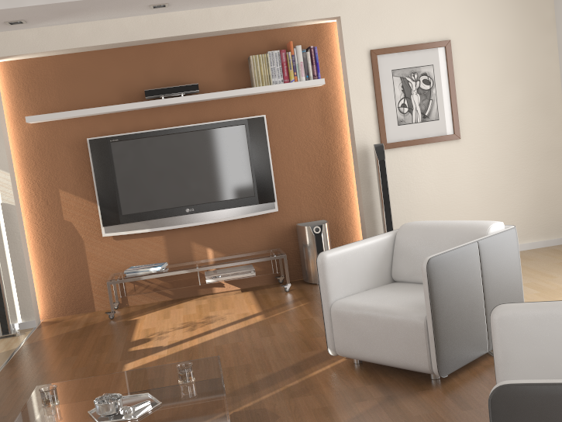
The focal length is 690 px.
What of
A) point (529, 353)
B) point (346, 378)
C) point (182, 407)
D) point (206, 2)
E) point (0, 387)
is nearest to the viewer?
point (529, 353)

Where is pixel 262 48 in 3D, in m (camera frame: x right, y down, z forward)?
(-0.17, -1.47, 6.22)

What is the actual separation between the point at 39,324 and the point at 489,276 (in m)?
4.00

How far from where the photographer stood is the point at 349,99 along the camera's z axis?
6.16 meters

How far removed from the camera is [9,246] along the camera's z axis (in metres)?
5.82

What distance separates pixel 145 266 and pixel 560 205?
387 centimetres

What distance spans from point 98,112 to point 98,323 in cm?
180

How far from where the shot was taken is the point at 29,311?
589 cm

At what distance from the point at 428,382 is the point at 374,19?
363cm

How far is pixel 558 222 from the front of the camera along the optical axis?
649 cm

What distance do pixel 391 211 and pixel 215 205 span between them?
5.11 ft

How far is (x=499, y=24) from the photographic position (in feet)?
20.5

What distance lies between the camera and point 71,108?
238 inches

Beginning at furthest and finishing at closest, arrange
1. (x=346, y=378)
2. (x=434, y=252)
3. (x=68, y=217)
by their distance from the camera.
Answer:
(x=68, y=217), (x=434, y=252), (x=346, y=378)

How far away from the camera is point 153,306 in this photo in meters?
6.13

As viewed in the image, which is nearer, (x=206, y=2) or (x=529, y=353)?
(x=529, y=353)

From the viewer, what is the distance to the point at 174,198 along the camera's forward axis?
6.14 meters

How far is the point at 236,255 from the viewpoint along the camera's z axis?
619 cm

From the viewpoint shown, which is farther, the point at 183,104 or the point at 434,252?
the point at 183,104

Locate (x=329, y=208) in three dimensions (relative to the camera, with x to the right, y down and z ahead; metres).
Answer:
(0.45, -0.02, 6.43)

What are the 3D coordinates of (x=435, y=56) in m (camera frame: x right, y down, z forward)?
(1.37, -1.38, 6.18)

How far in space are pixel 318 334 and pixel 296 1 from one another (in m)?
2.98

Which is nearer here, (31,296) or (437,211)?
(31,296)
